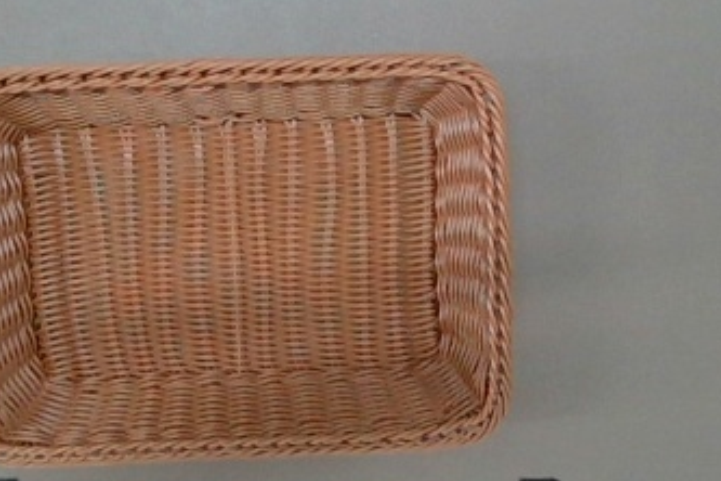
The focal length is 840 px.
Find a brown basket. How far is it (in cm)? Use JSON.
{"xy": [204, 258], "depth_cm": 56.4}
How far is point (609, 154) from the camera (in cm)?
56.9
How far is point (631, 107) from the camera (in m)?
0.566
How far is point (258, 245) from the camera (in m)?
0.565
